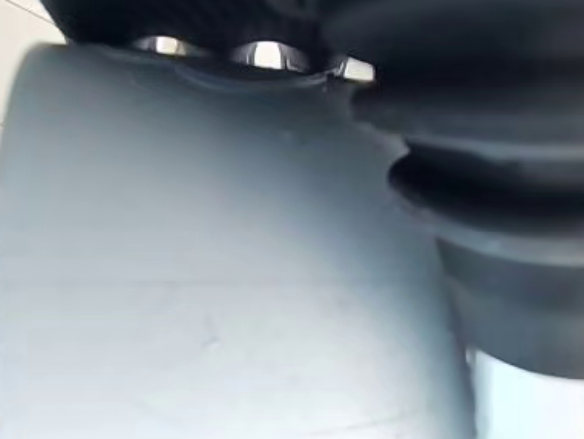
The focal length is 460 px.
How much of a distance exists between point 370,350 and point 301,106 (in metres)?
0.041

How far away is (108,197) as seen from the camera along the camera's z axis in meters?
0.070

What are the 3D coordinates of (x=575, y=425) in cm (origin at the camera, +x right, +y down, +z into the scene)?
(3.8, 2.8, 5.9)

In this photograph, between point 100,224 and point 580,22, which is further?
point 100,224

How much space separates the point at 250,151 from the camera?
0.074m

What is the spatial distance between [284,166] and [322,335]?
0.026 m

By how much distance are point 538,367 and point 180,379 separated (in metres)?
0.048

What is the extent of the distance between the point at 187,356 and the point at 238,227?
19 millimetres

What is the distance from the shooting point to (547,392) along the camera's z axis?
0.059 m

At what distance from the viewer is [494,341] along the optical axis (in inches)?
2.41

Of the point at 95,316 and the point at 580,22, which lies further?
the point at 95,316

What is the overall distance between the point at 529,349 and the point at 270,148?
0.155 feet

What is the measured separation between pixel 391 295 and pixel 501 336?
17 millimetres

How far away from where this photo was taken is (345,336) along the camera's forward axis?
6.8cm

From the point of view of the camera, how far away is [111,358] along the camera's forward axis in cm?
6.6

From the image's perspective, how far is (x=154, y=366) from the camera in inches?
2.59

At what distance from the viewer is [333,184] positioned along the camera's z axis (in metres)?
0.073

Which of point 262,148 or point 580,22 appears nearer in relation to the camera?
point 580,22

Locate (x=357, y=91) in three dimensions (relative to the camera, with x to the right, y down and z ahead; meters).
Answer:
(0.010, -0.018, 0.066)

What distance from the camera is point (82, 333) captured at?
2.60 inches

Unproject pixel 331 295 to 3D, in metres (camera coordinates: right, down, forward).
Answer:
(0.006, 0.011, 0.068)
